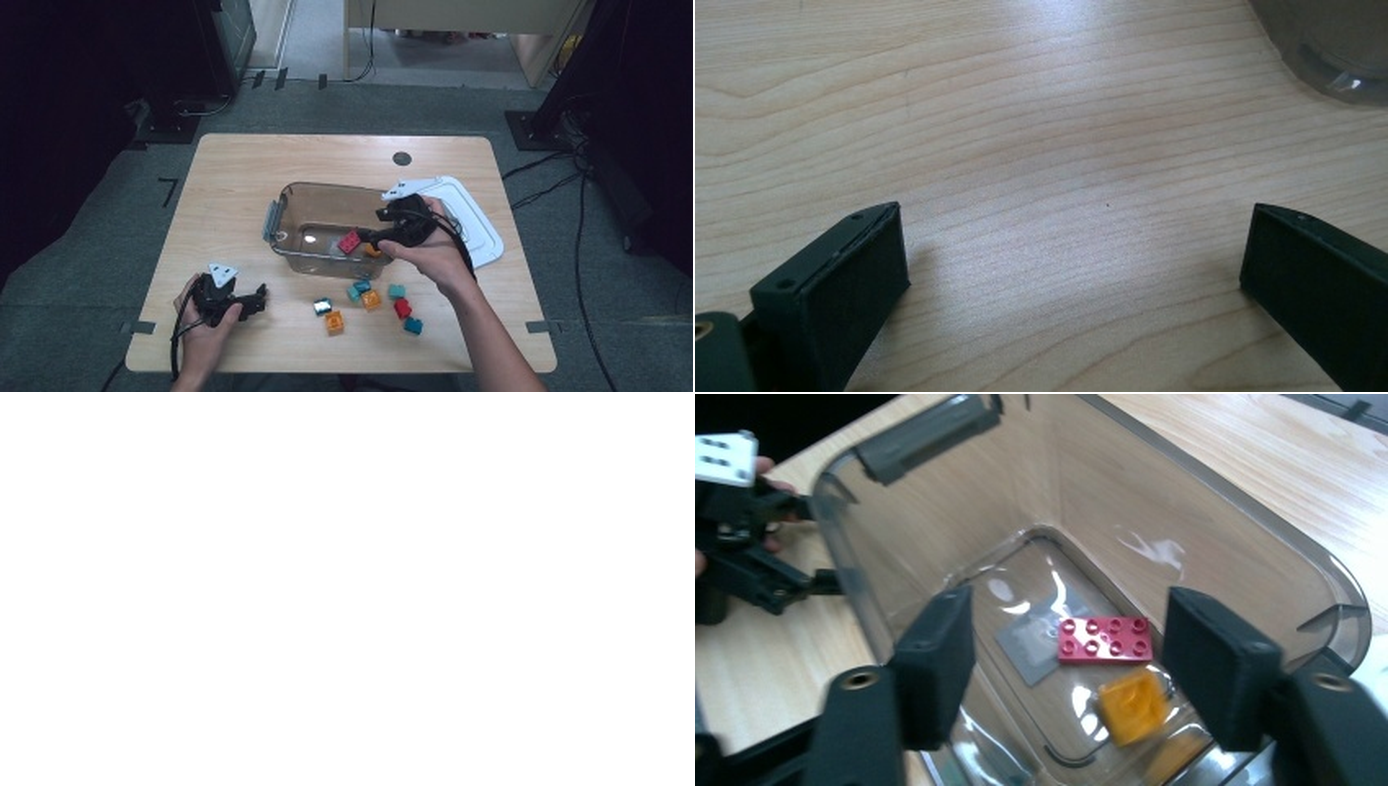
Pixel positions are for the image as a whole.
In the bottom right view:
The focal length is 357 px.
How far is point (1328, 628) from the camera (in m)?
0.122
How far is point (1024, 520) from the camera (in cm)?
32.0
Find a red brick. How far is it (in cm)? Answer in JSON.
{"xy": [1104, 639], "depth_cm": 24.5}
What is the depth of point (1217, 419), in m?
0.364
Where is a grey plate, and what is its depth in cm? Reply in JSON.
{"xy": [1036, 646], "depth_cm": 26.3}
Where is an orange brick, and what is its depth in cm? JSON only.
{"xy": [1134, 705], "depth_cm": 22.1}
